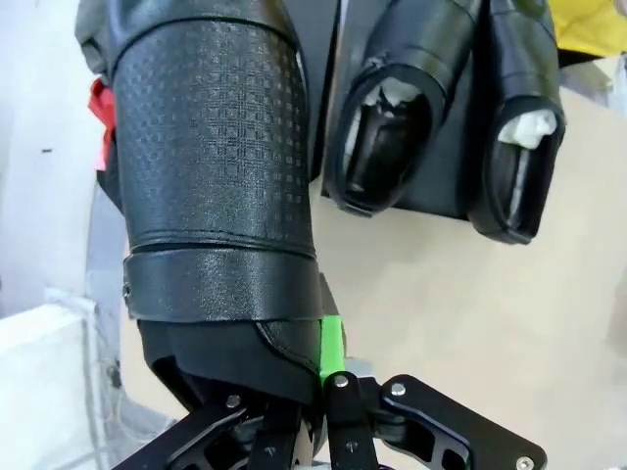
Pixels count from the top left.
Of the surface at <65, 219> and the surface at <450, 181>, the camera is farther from the surface at <65, 219>.
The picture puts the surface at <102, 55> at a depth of 0.681 m.
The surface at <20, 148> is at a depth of 1.474 m.
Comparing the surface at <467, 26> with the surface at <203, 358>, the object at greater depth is the surface at <467, 26>.
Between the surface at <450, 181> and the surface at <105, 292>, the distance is 1.628 m.
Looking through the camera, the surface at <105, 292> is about 1.467 m away.
